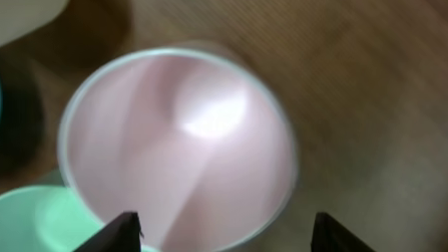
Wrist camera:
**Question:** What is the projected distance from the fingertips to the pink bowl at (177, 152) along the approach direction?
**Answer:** 2.9 in from the fingertips.

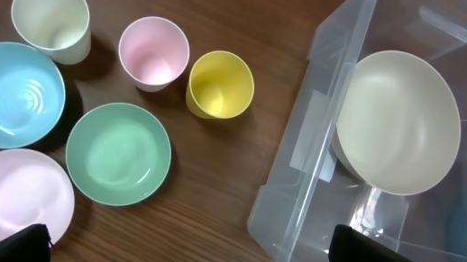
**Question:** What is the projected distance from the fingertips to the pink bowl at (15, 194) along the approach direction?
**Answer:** 8.5 in from the fingertips.

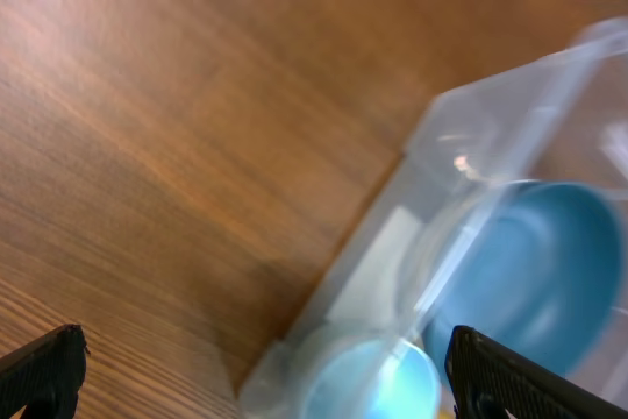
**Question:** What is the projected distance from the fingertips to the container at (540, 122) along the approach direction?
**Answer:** 5.4 in from the fingertips.

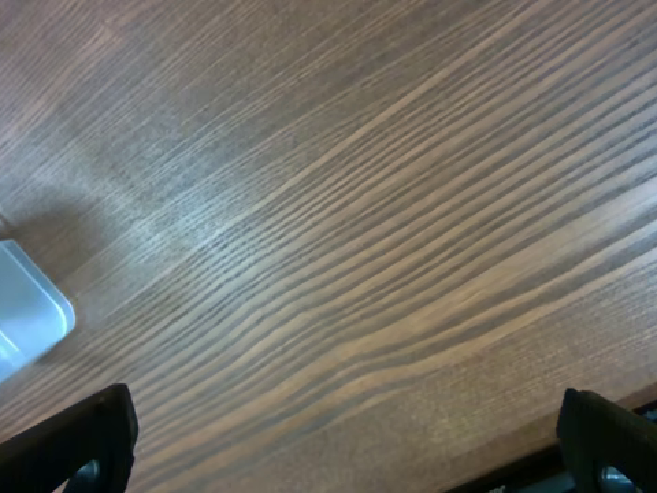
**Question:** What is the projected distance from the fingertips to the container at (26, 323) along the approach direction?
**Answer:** 7.3 in from the fingertips.

